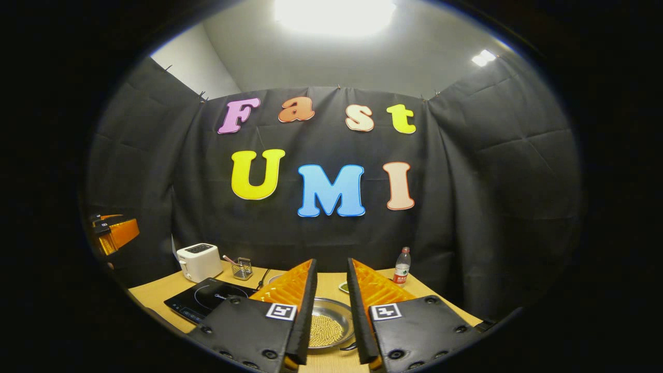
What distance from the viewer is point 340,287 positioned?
0.60 meters

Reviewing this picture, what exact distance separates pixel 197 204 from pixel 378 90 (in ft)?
5.08

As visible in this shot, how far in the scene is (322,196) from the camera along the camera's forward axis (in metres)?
0.86

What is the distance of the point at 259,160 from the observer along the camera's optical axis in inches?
34.59

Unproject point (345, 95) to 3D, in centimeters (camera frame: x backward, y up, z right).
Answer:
(-98.7, 75.8, 8.7)

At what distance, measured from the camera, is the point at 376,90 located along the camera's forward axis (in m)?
1.01

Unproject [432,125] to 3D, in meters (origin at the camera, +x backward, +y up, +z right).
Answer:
(-0.944, 0.527, 0.706)

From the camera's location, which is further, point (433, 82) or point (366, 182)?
point (433, 82)

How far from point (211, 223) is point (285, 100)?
103.2 cm

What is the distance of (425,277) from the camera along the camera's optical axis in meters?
0.78

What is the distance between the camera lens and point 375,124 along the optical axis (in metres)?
0.96

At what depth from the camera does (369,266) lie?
2.708 feet

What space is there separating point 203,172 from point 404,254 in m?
1.22

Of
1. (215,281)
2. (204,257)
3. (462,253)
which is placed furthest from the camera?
(462,253)

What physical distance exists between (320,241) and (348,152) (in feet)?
1.87

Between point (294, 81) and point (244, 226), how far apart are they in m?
2.40

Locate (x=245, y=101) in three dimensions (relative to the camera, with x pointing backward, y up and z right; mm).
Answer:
(-936, 748, -646)

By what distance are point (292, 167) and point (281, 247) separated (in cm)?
49.9

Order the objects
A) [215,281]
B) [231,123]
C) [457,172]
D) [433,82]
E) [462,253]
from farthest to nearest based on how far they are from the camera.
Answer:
[433,82], [231,123], [457,172], [462,253], [215,281]

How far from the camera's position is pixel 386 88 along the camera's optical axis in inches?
85.58

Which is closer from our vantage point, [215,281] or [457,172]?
[215,281]

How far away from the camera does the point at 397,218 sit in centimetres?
86.8

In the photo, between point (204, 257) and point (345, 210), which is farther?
point (345, 210)
